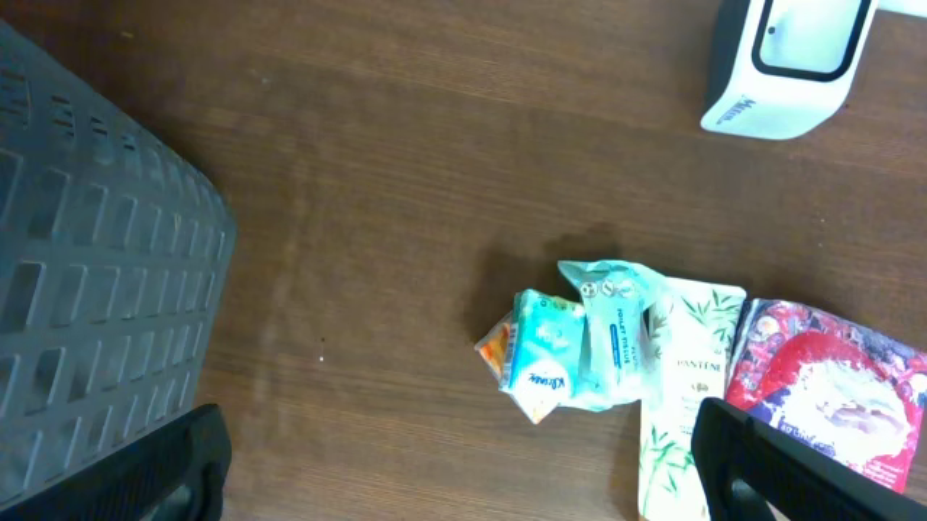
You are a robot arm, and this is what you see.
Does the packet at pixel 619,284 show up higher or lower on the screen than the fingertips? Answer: Higher
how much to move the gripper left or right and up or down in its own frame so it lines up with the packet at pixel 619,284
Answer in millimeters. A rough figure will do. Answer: 117 millimeters right; 100 millimeters down
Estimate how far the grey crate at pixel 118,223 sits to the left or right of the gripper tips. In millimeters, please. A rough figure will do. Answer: 168 millimeters left
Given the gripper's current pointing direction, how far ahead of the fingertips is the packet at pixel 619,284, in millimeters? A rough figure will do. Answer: About 241 millimeters
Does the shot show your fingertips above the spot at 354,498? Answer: Yes
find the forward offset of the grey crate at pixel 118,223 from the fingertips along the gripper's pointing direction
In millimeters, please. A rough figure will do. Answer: About 140 millimeters
